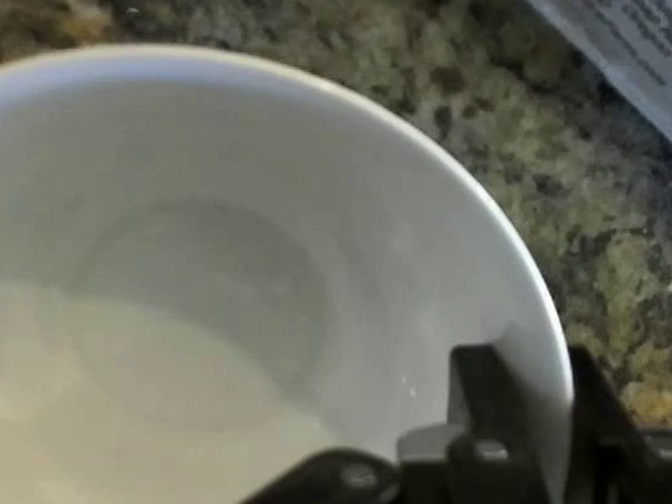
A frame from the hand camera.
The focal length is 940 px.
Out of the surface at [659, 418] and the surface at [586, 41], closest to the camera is the surface at [586, 41].
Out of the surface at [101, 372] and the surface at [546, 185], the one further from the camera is the surface at [546, 185].
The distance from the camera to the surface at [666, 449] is 12.5cm.
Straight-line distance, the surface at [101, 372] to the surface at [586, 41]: 11.3cm.
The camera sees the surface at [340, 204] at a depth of 17.0cm.
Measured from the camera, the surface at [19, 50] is 18.0cm away.
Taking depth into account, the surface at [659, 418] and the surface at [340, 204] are 14.9cm apart.
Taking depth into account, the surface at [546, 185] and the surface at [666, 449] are 11.3cm apart.
